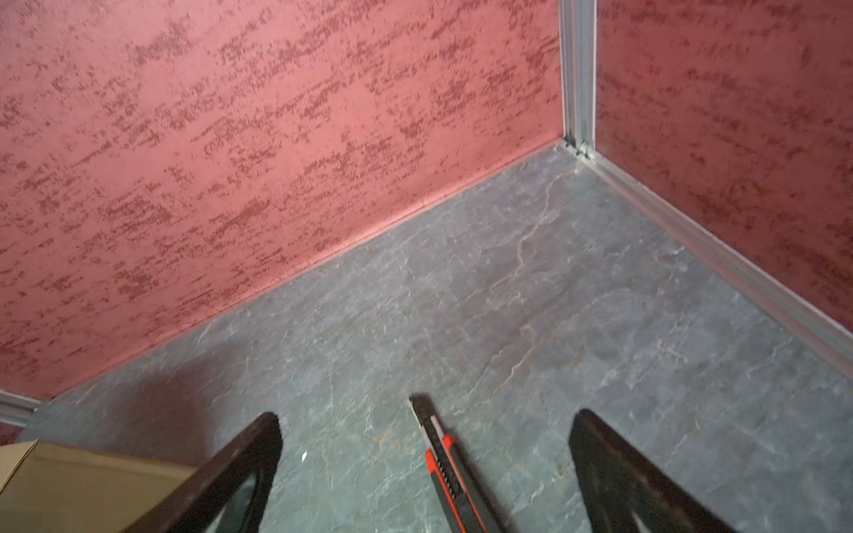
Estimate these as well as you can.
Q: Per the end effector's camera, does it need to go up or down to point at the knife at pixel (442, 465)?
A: down
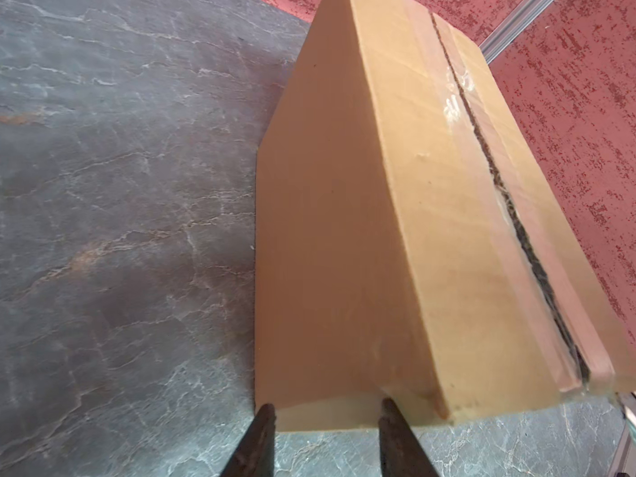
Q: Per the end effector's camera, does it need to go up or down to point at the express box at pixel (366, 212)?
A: up
